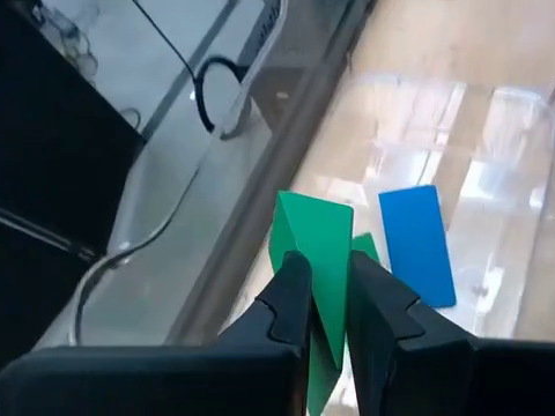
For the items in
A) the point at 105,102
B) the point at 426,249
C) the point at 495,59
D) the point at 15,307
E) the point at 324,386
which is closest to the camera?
the point at 324,386

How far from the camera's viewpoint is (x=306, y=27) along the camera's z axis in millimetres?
252

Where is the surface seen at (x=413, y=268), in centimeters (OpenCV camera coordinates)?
(7.2, 3.2, 19.7)

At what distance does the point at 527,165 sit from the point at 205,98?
127.7 cm

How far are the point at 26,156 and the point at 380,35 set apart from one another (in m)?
1.147

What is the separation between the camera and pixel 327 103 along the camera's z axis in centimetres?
27.8

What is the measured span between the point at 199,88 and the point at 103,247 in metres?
0.663

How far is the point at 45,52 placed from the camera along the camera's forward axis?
1.188m

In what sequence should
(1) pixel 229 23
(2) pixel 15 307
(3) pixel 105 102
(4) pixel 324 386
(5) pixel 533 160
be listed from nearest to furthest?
(4) pixel 324 386, (5) pixel 533 160, (2) pixel 15 307, (3) pixel 105 102, (1) pixel 229 23

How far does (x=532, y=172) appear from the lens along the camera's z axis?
8.38 inches

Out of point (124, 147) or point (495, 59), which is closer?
point (495, 59)

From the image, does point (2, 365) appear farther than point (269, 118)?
Yes

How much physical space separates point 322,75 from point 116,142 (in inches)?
52.96

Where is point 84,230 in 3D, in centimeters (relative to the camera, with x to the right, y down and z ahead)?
(-64.8, 7.6, 126.7)

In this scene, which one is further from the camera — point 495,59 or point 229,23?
point 229,23

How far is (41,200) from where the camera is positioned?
1131 mm

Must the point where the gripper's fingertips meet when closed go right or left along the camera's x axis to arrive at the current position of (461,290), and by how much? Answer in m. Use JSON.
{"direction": "right", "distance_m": 0.086}

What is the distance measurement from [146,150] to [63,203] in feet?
1.400

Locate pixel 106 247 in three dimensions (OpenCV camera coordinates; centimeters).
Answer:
(-61.6, 14.4, 135.9)

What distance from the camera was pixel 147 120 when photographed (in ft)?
5.340

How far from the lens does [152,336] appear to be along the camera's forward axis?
213 millimetres

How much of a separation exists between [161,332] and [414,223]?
6.04 inches

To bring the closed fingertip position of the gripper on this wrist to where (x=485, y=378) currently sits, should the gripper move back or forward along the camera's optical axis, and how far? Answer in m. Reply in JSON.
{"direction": "back", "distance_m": 0.073}

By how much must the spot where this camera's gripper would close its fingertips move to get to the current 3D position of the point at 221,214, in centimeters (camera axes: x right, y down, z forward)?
(-4.6, -1.6, 12.0)

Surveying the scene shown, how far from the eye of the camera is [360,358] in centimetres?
7.5

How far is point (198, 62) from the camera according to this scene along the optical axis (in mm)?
1674

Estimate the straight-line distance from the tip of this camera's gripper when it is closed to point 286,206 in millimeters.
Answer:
24
